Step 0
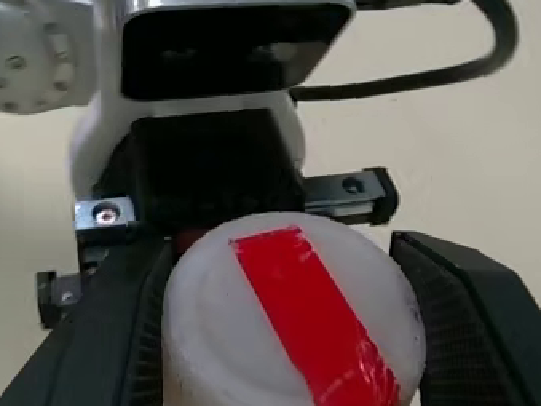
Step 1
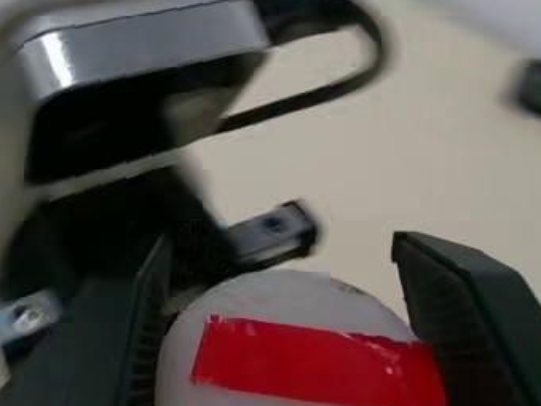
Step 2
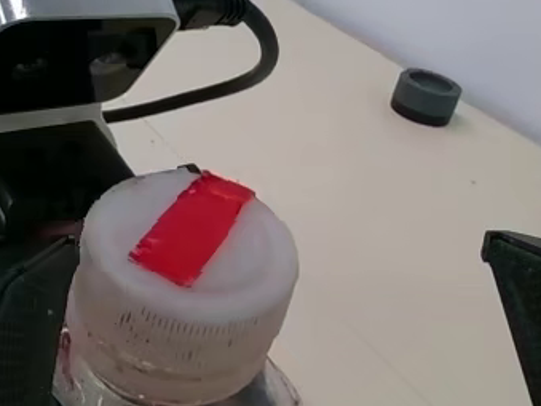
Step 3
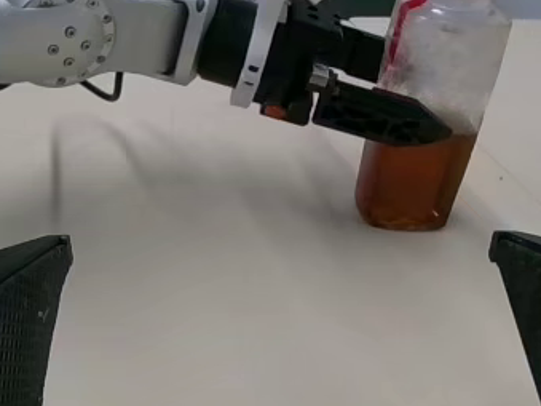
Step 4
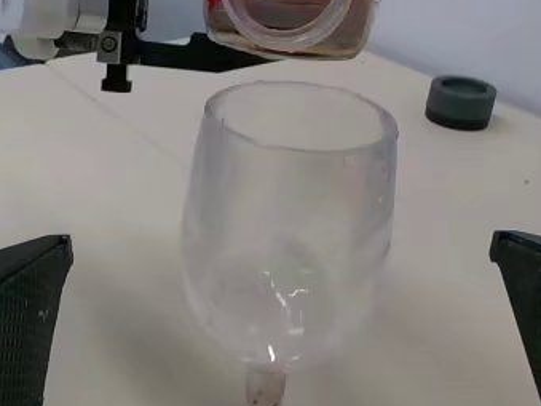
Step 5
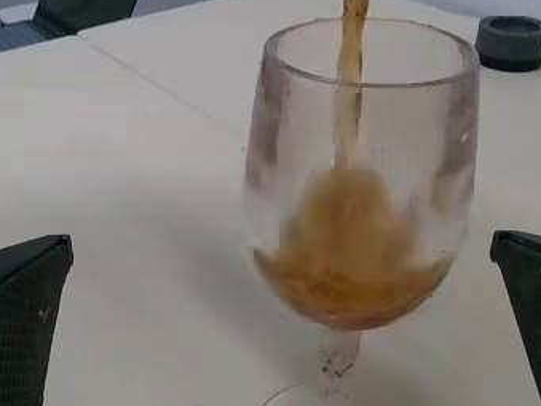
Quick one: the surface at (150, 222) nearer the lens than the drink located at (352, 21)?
No
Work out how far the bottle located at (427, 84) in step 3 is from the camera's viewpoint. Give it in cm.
33.2
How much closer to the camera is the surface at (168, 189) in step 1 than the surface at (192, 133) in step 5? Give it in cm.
34.4
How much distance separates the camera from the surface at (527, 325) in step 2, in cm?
9.5
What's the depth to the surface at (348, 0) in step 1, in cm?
14.6
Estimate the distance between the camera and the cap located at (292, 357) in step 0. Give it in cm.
8.0
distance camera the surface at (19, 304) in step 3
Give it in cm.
7.7
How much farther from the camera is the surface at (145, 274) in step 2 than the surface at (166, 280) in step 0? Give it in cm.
2.3
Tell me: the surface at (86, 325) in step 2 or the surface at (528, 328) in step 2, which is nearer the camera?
surface at (528, 328) in step 2
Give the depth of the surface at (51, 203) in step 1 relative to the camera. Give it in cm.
14.1
